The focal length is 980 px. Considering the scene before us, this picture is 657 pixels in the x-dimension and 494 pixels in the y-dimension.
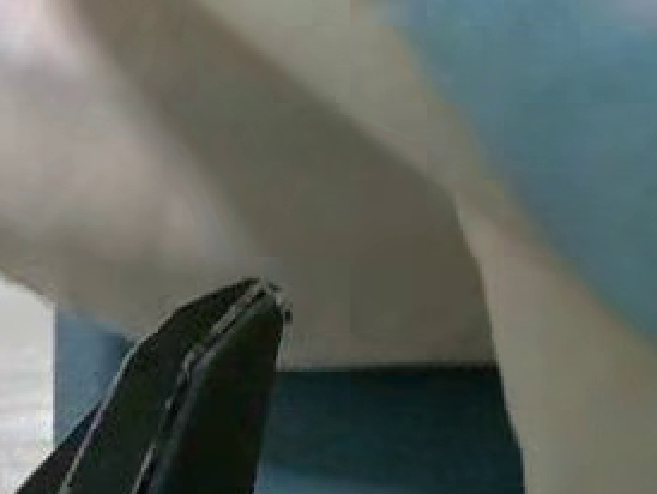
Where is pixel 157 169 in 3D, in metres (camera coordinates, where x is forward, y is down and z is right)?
(0.193, -0.015, -0.031)

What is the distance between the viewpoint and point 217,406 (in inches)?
3.58

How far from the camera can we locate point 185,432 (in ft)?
0.28

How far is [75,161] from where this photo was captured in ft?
0.64

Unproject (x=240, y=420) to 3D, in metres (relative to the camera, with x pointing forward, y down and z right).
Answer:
(0.095, 0.016, -0.008)

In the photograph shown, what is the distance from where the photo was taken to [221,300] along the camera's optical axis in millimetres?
102

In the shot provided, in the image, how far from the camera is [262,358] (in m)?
0.10

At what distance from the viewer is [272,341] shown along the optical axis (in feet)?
0.34

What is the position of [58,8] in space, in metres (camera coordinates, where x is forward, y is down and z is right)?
(0.181, -0.042, -0.046)

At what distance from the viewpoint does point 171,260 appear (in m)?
0.21

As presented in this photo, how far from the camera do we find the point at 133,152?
0.628 feet

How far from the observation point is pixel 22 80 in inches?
7.37
